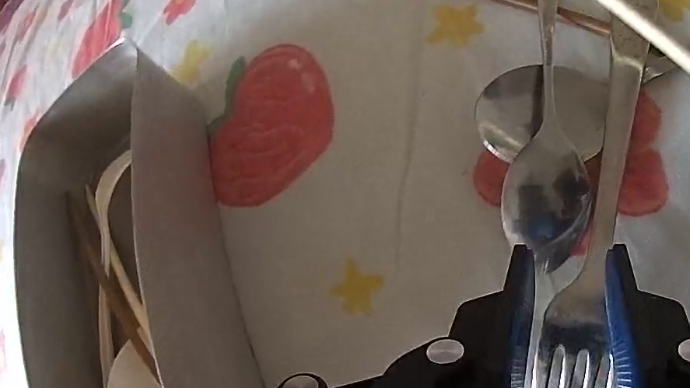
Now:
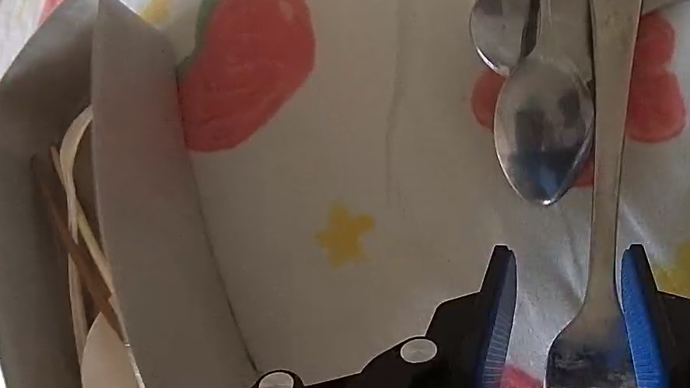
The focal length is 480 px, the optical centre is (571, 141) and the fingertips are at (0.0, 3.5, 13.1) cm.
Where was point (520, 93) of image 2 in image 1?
[523, 169]
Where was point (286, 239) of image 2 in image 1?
[305, 289]
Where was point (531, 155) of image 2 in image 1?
[532, 225]
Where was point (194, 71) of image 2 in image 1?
[223, 132]
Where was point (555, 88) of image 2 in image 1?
[555, 166]
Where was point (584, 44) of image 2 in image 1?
[582, 124]
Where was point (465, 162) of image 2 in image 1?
[469, 228]
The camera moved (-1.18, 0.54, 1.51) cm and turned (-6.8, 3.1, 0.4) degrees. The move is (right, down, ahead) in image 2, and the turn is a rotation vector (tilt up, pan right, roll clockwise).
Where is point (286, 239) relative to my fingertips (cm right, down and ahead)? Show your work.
Match in image 1: (305, 289)
Lens distortion: too large to triangulate
Estimated depth ≈ 13.5 cm
Right of the camera ≈ -9.3 cm
Down from the camera ≈ 3.2 cm
From the fingertips = (right, down, depth) − fingertips = (-9.3, 3.2, 13.5) − (0.0, 3.5, 13.1) = (-9.3, -0.3, 0.4) cm
Between the fingers? no
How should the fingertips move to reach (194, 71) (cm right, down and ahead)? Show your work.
Match in image 1: (223, 132)
Lens distortion: too large to triangulate
Estimated depth ≈ 15.3 cm
Right of the camera ≈ -15.8 cm
Down from the camera ≈ -2.9 cm
From the fingertips = (right, down, depth) − fingertips = (-15.8, -2.9, 15.3) − (0.0, 3.5, 13.1) = (-15.8, -6.4, 2.2) cm
Between the fingers? no
